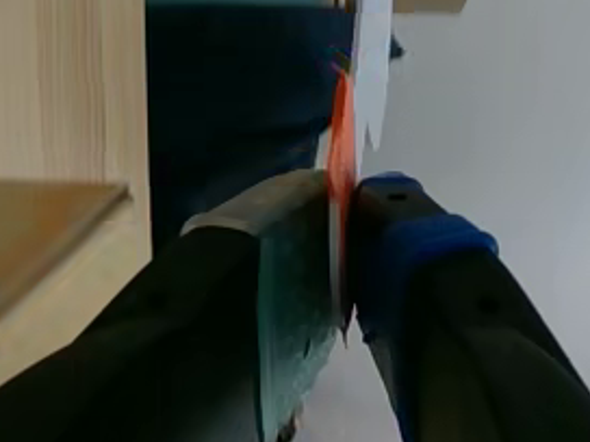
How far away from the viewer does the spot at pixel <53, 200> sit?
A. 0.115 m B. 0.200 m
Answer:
B
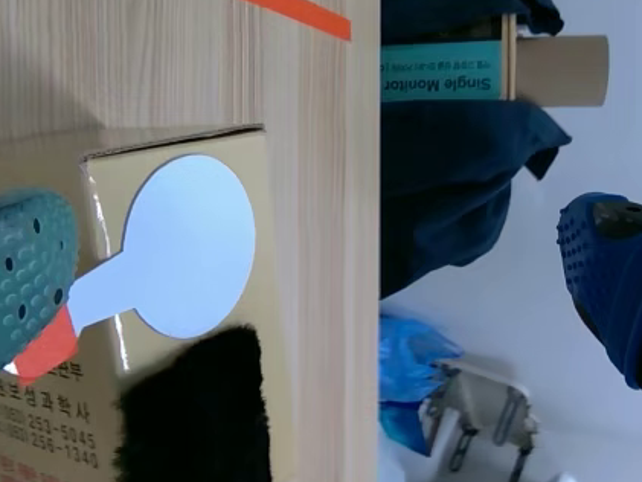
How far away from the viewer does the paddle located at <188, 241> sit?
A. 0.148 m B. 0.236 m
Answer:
B
